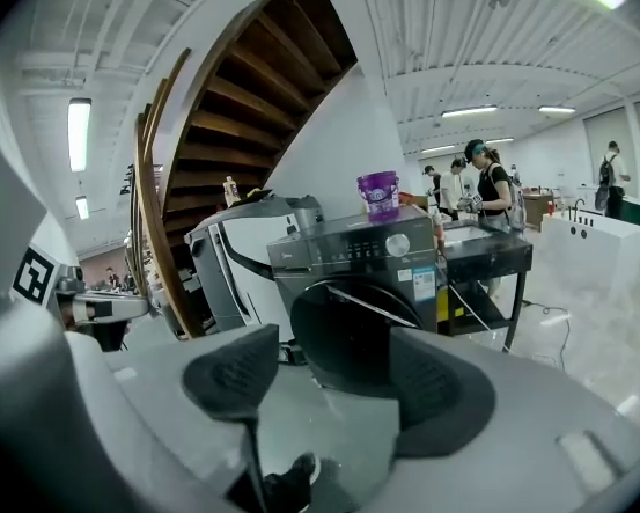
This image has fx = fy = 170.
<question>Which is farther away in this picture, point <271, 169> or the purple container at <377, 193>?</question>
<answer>Point <271, 169> is the more distant one.</answer>
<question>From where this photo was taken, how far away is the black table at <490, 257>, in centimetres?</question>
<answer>Approximately 64.3 centimetres.</answer>
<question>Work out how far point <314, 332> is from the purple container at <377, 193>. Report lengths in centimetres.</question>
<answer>Around 58.2 centimetres.</answer>
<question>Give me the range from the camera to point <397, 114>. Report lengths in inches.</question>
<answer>Depth: 106.8 inches.</answer>
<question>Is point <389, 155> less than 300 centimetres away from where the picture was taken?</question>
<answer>Yes</answer>
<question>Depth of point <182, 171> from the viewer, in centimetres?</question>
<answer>Its depth is about 123.2 centimetres.</answer>
